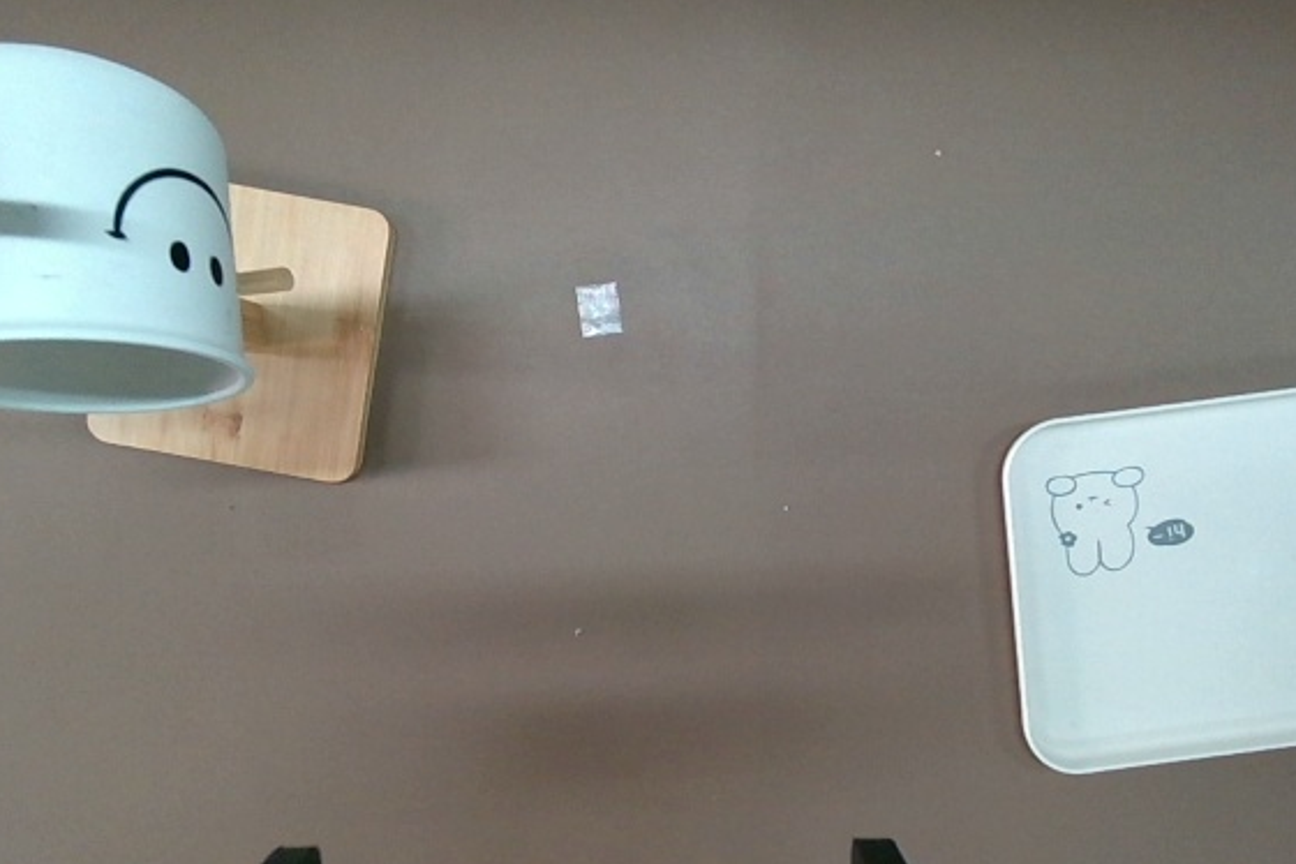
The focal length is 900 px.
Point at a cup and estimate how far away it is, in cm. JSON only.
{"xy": [65, 239], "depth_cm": 24.0}
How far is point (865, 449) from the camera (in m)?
0.54
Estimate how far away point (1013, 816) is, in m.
0.56
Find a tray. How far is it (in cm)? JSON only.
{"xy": [1209, 574], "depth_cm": 54.4}
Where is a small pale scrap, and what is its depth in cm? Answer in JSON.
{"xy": [597, 308], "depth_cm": 52.7}
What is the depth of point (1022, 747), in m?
0.56
